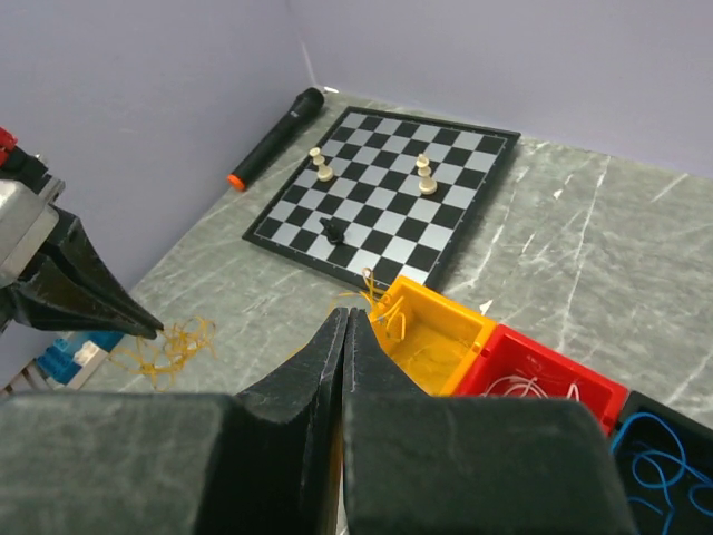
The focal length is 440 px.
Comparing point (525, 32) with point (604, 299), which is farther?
point (525, 32)

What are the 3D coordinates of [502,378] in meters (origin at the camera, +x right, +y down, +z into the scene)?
(0.144, 0.118, 0.456)

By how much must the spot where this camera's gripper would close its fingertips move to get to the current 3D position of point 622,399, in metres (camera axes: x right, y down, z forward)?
(0.218, 0.093, 0.210)

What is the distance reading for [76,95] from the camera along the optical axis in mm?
587

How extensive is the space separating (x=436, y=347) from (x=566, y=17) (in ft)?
1.35

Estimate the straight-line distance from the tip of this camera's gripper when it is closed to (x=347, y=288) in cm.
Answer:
44.5

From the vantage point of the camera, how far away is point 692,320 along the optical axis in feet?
1.48

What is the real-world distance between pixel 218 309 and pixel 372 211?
0.26 metres

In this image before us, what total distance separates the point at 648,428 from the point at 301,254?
1.462 feet

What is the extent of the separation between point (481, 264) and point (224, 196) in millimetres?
471

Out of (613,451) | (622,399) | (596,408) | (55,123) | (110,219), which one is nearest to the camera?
(613,451)

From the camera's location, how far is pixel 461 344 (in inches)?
19.51

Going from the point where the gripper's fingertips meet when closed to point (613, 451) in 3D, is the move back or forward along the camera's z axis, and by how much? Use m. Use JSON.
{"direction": "forward", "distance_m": 0.186}

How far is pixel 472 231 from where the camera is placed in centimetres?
58.9

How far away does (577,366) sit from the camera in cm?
38.4

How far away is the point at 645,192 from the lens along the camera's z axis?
550mm

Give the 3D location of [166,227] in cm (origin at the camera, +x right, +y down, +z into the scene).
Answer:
(-34.6, -6.5, 76.2)

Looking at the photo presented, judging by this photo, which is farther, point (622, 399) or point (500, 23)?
point (500, 23)

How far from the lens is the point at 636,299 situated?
47.8 cm

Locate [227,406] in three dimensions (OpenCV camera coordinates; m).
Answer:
(-0.011, 0.011, 0.034)

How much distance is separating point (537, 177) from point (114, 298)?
1.762 ft

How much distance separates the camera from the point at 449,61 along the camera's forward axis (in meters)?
0.65

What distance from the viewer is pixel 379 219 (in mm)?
618

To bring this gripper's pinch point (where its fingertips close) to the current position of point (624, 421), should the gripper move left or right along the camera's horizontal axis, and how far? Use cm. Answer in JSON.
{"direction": "right", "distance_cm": 21.3}

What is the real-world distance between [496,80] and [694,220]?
31.3 cm

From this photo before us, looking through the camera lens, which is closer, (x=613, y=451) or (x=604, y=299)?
(x=613, y=451)

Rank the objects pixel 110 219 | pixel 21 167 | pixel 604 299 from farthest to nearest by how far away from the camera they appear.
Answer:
pixel 110 219, pixel 604 299, pixel 21 167
